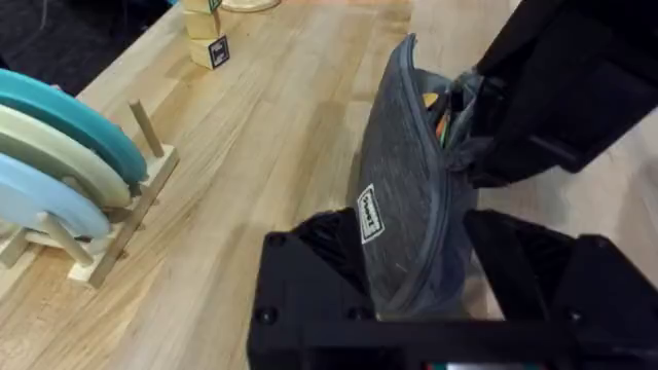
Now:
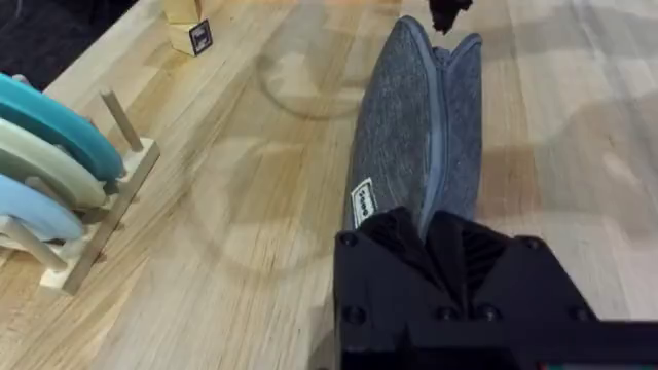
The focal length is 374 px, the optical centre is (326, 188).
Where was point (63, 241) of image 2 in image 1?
[90, 238]
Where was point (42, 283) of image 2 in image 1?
[70, 276]
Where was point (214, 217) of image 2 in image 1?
[228, 220]
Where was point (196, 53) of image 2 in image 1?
[214, 67]
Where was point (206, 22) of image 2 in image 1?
[224, 38]
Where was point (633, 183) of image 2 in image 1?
[632, 196]
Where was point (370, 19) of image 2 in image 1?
[379, 36]
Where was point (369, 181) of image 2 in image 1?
[371, 187]
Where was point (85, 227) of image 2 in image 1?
[110, 226]
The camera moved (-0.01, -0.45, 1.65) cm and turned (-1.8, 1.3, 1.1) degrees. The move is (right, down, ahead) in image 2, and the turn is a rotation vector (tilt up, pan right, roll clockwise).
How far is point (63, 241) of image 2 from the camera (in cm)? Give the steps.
Match in image 1: (90, 238)
Lens distortion: small
Corrected for the turn = (90, 238) rotated by (1.8, -1.3, -1.1) degrees = (80, 231)
Shift in x = 80 − 63 = 17 px
Pixels from centre = 80 − 326 = -246 px
Depth = (focal length × move right − pixels from centre × move ahead) ÷ shift = (374 × (-0.01) − (-246) × 1.65) ÷ 17 = (-3.74 − (-405.9)) ÷ 17 = 402.16 ÷ 17 = 23.7 cm
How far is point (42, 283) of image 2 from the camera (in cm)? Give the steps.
Match in image 1: (70, 276)
Lens distortion: small
Corrected for the turn = (70, 276) rotated by (1.8, -1.3, -1.1) degrees = (61, 270)
Shift in x = 61 − 42 = 19 px
Pixels from centre = 61 − 326 = -265 px
Depth = (focal length × move right − pixels from centre × move ahead) ÷ shift = (374 × (-0.01) − (-265) × 1.65) ÷ 19 = (-3.74 − (-437.25)) ÷ 19 = 433.51 ÷ 19 = 22.8 cm
